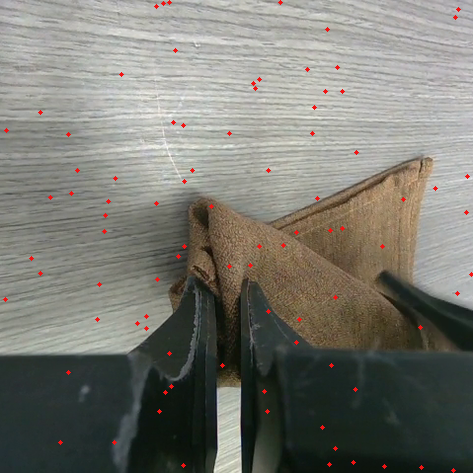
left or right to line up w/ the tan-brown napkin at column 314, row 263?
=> The side of the gripper that the tan-brown napkin at column 314, row 263 is on is the right.
